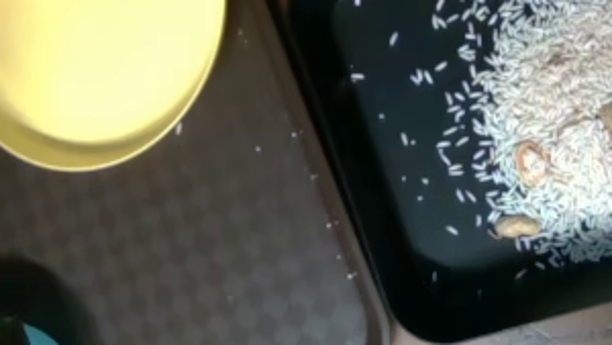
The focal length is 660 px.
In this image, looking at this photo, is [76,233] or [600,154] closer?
[600,154]

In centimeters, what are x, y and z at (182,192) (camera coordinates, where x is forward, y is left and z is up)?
(37.5, 6.8, -1.1)

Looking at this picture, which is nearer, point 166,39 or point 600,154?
point 600,154

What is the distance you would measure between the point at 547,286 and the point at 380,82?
12.8 centimetres

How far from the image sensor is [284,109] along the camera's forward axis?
1.150 ft

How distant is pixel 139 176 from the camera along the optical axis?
383mm

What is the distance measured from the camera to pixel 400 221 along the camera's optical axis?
334 mm

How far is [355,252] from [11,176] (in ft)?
0.718

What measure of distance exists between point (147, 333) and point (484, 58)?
0.241 metres

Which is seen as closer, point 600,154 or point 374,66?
point 600,154

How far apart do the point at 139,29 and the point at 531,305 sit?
9.95 inches

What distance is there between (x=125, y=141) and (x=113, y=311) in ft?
0.326

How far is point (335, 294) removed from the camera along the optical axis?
1.146 feet

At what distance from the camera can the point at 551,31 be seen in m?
0.302

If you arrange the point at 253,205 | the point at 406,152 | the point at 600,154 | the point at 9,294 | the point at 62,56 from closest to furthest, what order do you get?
1. the point at 600,154
2. the point at 406,152
3. the point at 253,205
4. the point at 62,56
5. the point at 9,294

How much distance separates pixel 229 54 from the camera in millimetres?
359

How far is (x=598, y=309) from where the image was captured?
30.8 centimetres

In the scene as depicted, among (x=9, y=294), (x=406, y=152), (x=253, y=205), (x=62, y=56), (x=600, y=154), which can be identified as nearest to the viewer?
(x=600, y=154)

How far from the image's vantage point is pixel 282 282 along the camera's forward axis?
35.9cm

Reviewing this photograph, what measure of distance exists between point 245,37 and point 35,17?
134mm

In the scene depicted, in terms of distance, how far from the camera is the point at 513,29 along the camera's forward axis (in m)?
0.308

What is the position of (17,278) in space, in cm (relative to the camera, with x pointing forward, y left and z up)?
(41.6, 17.5, -6.4)

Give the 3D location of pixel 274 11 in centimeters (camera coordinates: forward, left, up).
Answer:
(34.8, 1.6, 8.5)
